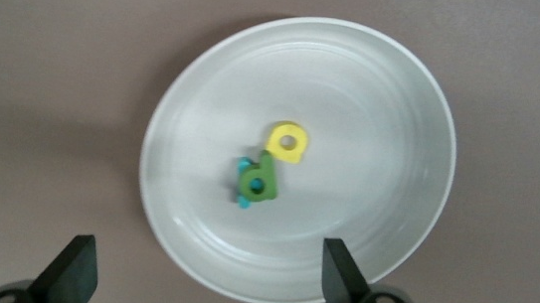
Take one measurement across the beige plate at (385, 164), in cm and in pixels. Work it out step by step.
True span ≈ 19.7 cm
Edges: (147, 218), (447, 103)
Apparent span = √((447 − 147)² + (218 − 103)²) = 321 px
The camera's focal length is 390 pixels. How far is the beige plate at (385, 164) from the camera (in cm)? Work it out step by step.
Depth = focal length × true span / apparent span = 390 × 19.7 / 321 = 23.9 cm
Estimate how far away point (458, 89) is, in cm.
25.9
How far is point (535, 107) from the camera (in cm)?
26.6
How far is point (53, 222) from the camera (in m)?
0.266
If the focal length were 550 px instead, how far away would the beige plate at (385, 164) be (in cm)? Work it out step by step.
Depth = focal length × true span / apparent span = 550 × 19.7 / 321 = 33.8 cm
